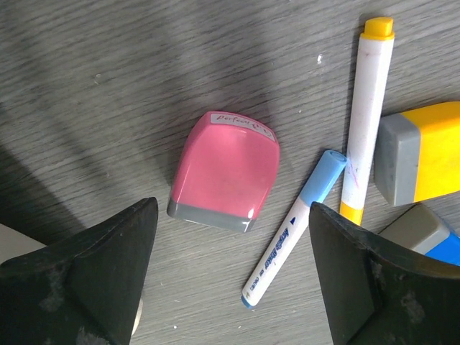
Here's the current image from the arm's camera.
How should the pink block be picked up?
Grip opposite sides gently
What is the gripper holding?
The gripper doesn't appear to be holding anything.
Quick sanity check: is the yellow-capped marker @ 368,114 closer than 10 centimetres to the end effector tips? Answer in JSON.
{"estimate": true}
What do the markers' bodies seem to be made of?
Hard plastic
